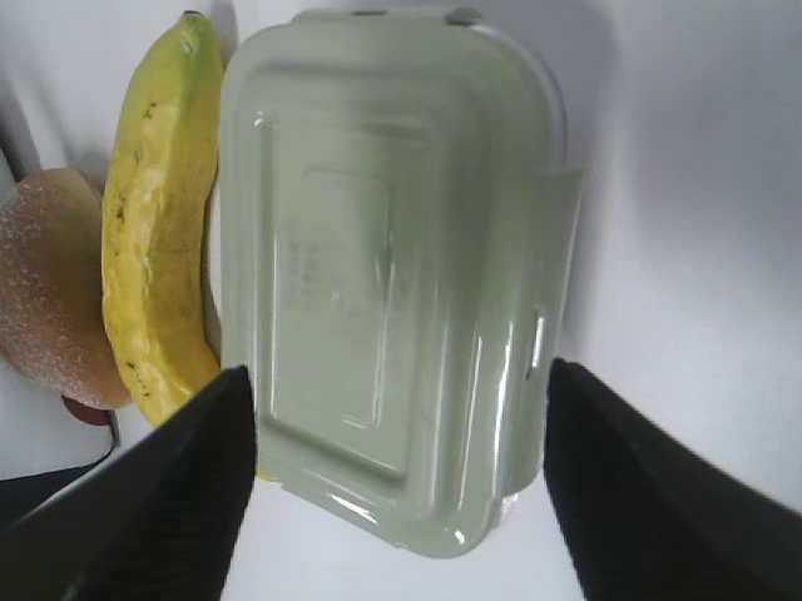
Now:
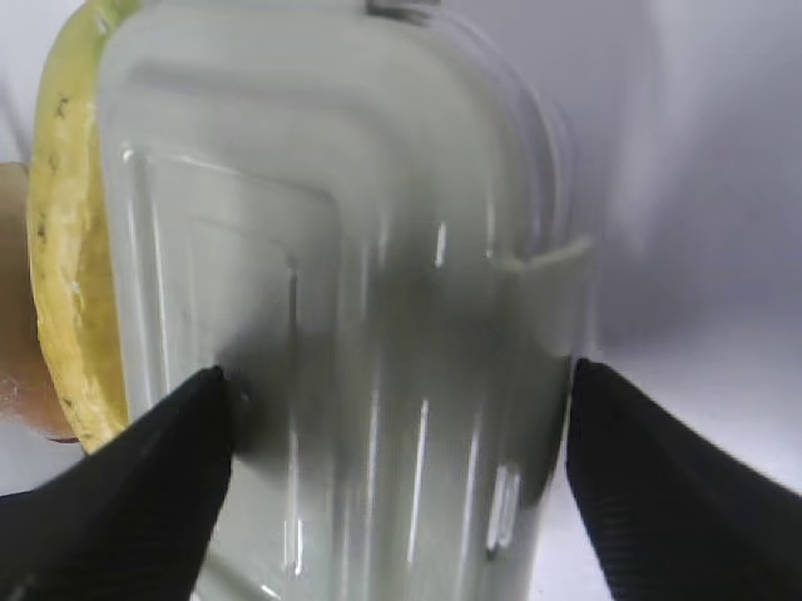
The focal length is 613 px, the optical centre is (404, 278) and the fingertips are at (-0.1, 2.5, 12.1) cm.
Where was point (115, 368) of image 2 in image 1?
[176, 333]
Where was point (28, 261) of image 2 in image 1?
[98, 243]
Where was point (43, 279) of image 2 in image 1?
[116, 256]
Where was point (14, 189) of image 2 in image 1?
[74, 188]
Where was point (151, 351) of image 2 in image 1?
[261, 276]
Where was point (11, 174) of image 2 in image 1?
[69, 177]
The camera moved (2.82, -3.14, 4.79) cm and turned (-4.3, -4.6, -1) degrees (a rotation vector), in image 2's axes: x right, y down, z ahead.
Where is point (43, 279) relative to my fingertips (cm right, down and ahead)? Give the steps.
In image 1: (116, 256)
Lens distortion: small
Corrected for the turn = (116, 256) rotated by (4.3, 4.6, 1) degrees = (173, 207)
Shift in x = 173 - 43 = 130 px
Pixels from centre = 173 - 404 = -231 px
Depth = (focal length * move right - pixels from centre * move ahead) / shift = (613 * 2.82 - (-231) * 4.79) / 130 = (1728.66 - (-1106.49)) / 130 = 2835.15 / 130 = 21.8 cm
Right of the camera ≈ -12.7 cm
Down from the camera ≈ 0.1 cm
Offset = (right, down, depth) - fingertips = (-12.7, 0.1, 21.8) - (-0.1, 2.5, 12.1) = (-12.6, -2.4, 9.7) cm
Between the fingers? no
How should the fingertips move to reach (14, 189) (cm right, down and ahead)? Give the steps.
In image 1: (74, 188)
Lens distortion: small
Corrected for the turn = (74, 188) rotated by (4.3, 4.6, 1) degrees = (133, 140)
Shift in x = 133 - 14 = 119 px
Pixels from centre = 133 - 404 = -271 px
Depth = (focal length * move right - pixels from centre * move ahead) / shift = (613 * 2.82 - (-271) * 4.79) / 119 = (1728.66 - (-1298.09)) / 119 = 3026.75 / 119 = 25.4 cm
Right of the camera ≈ -15.9 cm
Down from the camera ≈ -3.6 cm
Offset = (right, down, depth) - fingertips = (-15.9, -3.6, 25.4) - (-0.1, 2.5, 12.1) = (-15.8, -6.1, 13.3) cm
Between the fingers? no
